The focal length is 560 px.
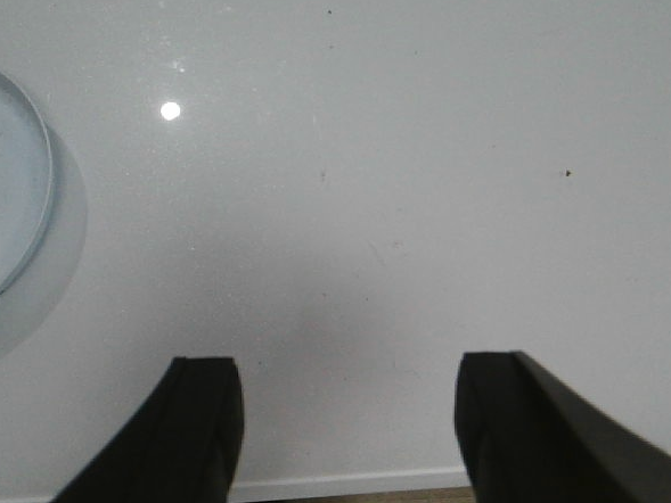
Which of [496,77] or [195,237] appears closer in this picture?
[195,237]

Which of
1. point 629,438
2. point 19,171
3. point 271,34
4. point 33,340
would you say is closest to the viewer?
point 629,438

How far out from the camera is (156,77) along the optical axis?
36.7cm

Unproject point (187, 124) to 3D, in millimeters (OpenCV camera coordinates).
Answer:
(-94, -81, 358)

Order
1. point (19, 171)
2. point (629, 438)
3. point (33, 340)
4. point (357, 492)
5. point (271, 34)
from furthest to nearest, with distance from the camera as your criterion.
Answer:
point (271, 34) > point (19, 171) > point (33, 340) > point (357, 492) > point (629, 438)

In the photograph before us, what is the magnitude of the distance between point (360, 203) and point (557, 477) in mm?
271

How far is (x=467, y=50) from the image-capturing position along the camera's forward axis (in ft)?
1.218

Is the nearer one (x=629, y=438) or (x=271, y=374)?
(x=629, y=438)

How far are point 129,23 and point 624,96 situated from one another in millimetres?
329

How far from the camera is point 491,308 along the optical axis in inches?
12.82

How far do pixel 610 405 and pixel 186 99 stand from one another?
31.1cm

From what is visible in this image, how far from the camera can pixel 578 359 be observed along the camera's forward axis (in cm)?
31.8

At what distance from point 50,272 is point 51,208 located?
40 mm

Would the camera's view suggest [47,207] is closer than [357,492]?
No

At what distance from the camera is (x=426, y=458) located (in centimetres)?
30.4

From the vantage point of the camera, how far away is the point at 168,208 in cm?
34.3

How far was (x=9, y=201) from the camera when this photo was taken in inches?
13.56

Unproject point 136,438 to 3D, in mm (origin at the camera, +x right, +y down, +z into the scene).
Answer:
(-30, 28, 85)

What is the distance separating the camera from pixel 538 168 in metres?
0.349

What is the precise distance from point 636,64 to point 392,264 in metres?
0.211

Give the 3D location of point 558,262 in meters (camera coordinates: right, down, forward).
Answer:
(0.132, 0.006, 0.332)

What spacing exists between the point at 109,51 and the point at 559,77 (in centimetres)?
29.6

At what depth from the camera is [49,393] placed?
0.315m
